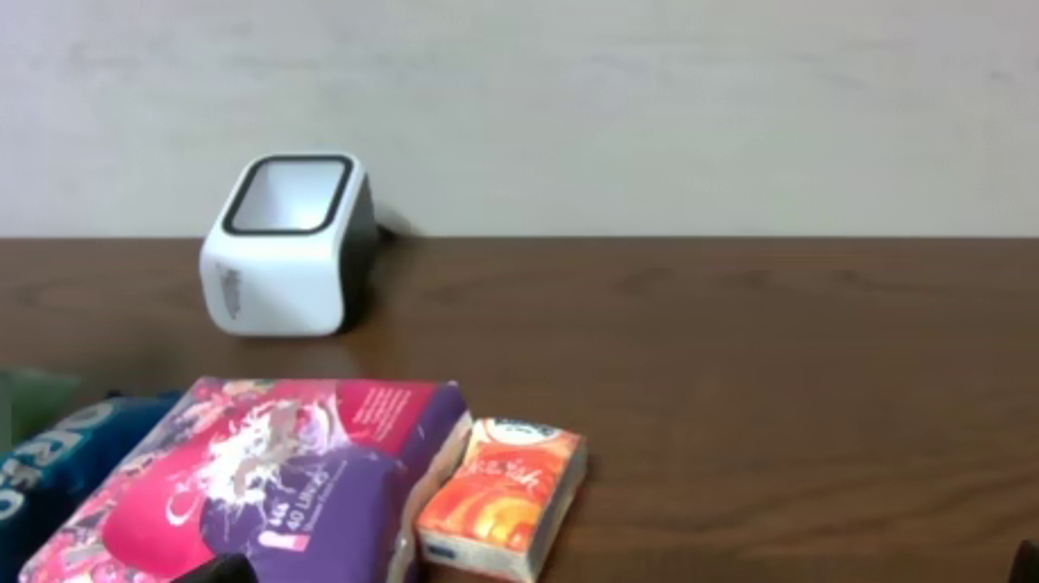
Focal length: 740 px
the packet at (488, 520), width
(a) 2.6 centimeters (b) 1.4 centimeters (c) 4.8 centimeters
(c)
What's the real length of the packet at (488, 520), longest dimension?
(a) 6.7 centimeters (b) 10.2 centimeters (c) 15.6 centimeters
(a)
